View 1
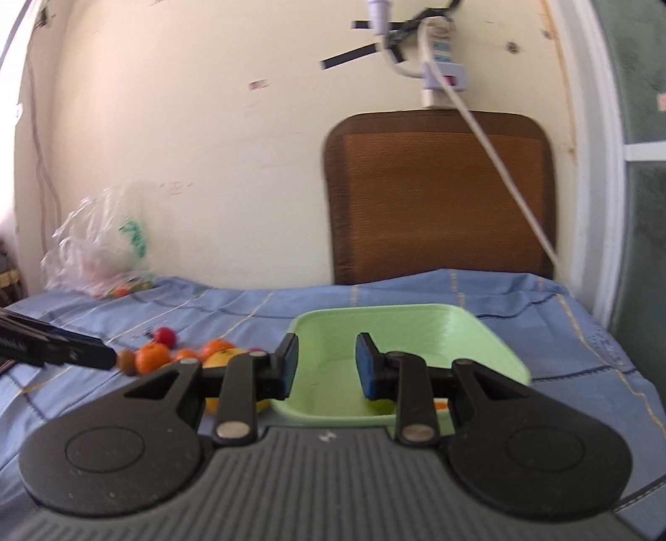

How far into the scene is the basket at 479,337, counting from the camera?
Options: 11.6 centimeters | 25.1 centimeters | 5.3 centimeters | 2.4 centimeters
25.1 centimeters
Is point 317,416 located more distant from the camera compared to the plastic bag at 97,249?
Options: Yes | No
No
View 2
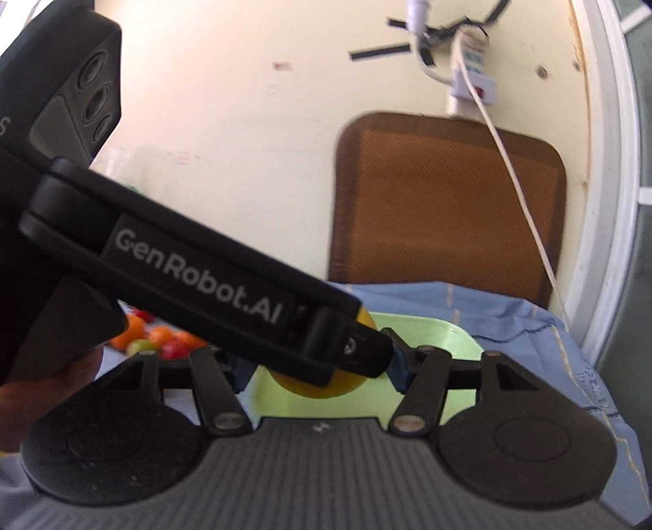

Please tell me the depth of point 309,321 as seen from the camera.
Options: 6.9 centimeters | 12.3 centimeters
6.9 centimeters
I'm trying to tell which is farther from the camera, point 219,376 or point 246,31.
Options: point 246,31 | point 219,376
point 246,31
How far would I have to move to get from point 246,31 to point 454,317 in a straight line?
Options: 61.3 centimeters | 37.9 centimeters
61.3 centimeters
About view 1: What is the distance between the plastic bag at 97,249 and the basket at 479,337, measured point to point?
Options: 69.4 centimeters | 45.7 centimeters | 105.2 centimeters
69.4 centimeters
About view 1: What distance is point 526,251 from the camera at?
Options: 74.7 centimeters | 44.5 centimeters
44.5 centimeters
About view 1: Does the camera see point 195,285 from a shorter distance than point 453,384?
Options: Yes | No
No
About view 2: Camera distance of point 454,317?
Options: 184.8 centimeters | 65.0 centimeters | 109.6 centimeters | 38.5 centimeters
38.5 centimeters
